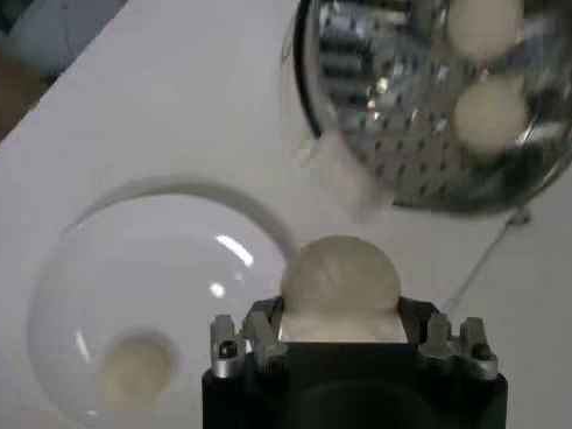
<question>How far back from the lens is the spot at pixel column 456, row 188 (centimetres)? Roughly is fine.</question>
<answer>37</answer>
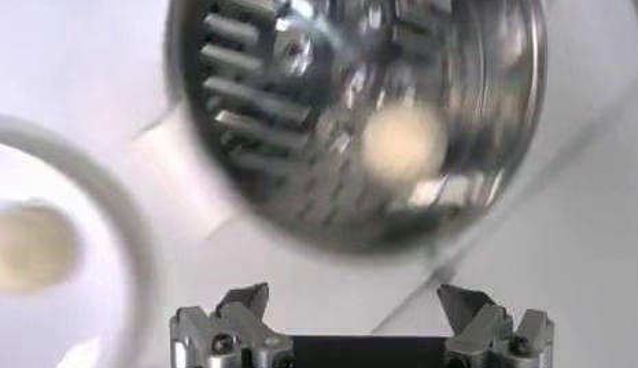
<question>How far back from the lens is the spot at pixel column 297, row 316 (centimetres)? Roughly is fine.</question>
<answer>55</answer>
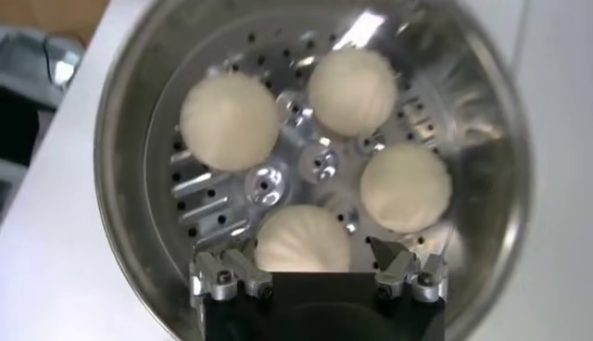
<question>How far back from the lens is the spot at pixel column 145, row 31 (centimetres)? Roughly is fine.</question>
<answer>18</answer>
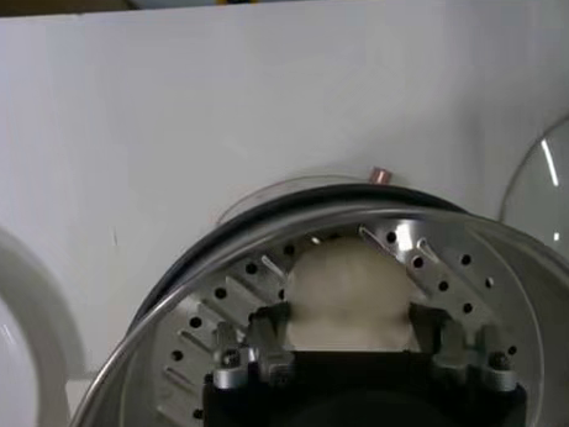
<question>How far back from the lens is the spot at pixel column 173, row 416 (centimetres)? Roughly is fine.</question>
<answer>25</answer>
